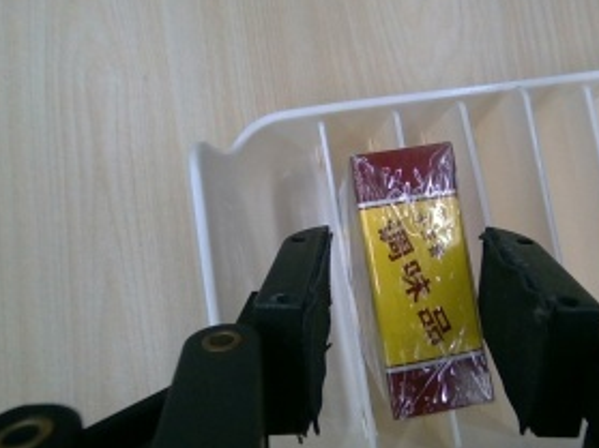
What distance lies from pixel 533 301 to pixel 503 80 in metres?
0.197

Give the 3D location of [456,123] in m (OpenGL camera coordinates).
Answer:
(0.077, 0.049, -0.220)

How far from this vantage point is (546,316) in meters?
0.066

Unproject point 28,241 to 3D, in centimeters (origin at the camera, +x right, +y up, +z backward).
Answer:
(-12.3, -0.8, -23.2)

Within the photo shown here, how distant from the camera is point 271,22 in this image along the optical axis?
24.1 cm

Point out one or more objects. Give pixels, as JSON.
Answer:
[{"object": "white plastic tray", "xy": [215, 155]}]

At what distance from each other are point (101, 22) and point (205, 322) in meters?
0.156

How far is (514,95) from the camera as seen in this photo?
199mm

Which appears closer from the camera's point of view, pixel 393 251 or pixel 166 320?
pixel 393 251

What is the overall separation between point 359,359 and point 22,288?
0.516ft

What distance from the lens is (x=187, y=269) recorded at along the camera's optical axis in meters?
0.227

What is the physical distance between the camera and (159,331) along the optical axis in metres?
0.224

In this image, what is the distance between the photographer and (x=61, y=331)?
226 millimetres

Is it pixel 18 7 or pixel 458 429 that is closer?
pixel 458 429

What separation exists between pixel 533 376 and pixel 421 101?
15.7cm

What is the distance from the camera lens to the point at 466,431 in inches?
8.25

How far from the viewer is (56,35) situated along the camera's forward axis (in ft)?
0.798

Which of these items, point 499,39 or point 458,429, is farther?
point 499,39
